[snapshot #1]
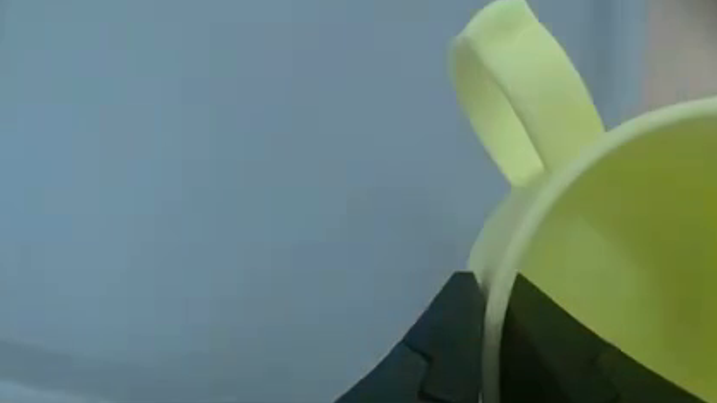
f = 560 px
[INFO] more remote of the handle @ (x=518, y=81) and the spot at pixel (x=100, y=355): The spot at pixel (x=100, y=355)
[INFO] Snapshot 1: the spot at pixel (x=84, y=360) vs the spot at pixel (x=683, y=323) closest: The spot at pixel (x=683, y=323)
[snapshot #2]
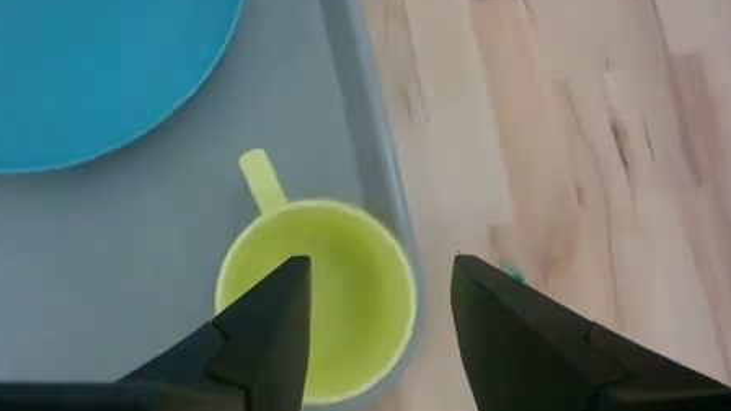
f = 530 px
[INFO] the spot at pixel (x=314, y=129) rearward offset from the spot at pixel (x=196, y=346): 10 inches
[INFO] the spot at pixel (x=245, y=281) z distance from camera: 10 inches
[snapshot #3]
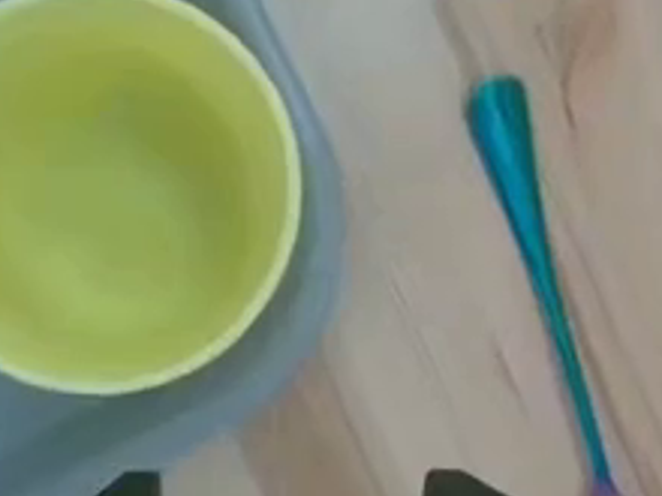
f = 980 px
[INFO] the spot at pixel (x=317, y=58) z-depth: 12 inches
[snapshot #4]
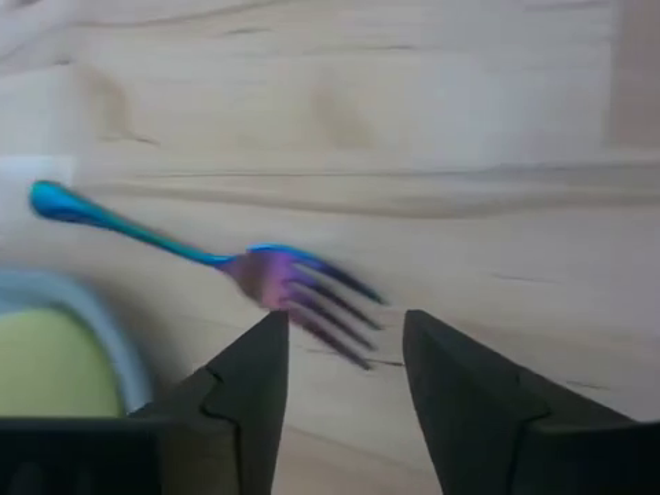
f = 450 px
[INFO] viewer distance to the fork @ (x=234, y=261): 7 inches
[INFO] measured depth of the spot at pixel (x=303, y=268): 6 inches
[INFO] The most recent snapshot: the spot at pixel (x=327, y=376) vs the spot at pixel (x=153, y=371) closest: The spot at pixel (x=327, y=376)
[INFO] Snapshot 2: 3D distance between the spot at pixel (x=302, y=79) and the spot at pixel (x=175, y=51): 3 inches
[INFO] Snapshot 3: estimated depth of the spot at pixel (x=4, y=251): 10 inches
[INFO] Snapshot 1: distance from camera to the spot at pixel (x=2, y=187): 12 inches
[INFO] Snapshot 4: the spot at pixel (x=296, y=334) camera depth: 6 inches
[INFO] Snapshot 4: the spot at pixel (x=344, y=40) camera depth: 6 inches
